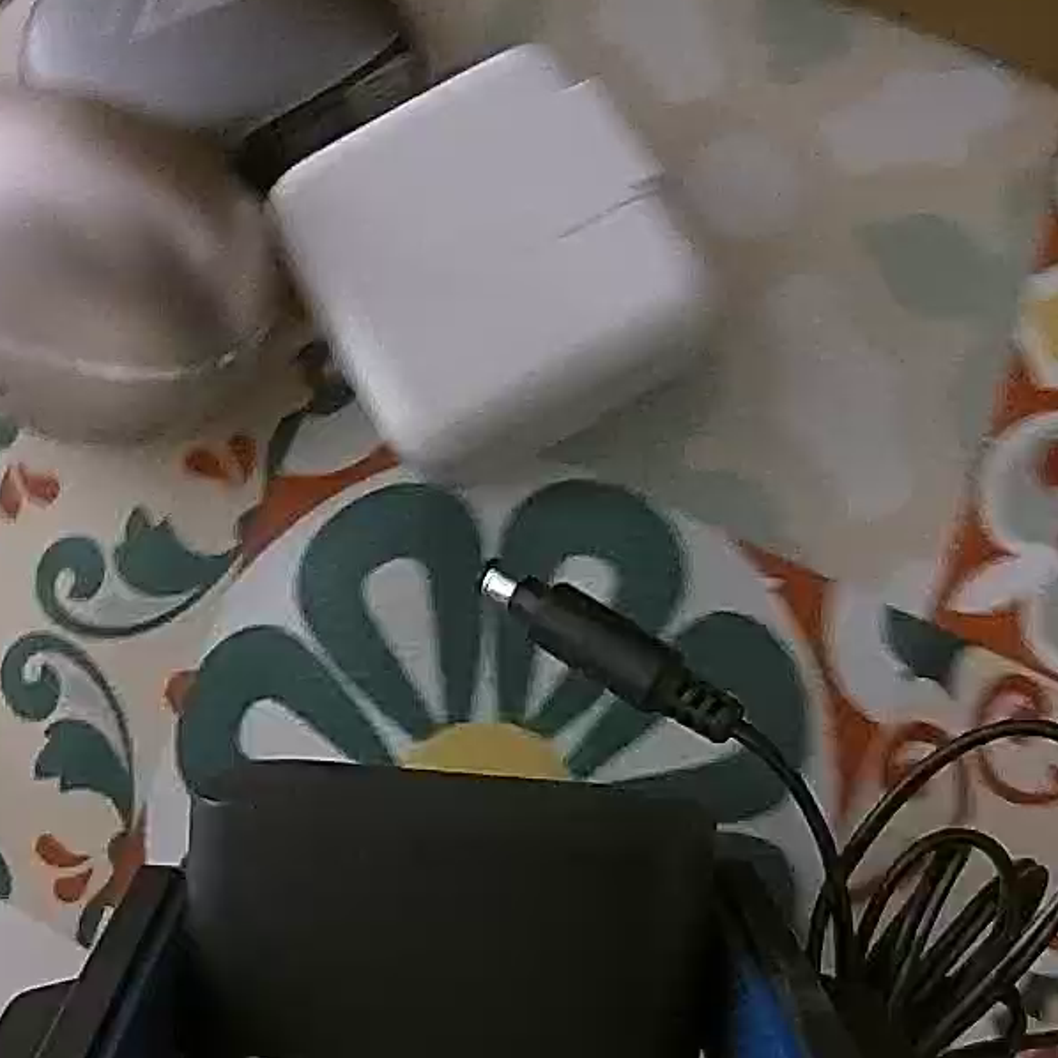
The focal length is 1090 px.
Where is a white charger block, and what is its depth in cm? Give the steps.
Location: (499, 275)
Edges: (330, 345), (661, 180)
Apparent size = √((661 - 330)² + (345 - 180)²) = 370 px
Physical size ≈ 4.3 cm
Distance = focal length · physical size / apparent size = 1090 · 4.3 / 370 = 12.7 cm
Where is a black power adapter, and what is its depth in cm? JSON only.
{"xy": [450, 986], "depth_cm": 9.6}
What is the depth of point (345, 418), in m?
0.150
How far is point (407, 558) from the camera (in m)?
0.147
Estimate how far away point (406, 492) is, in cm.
14.8
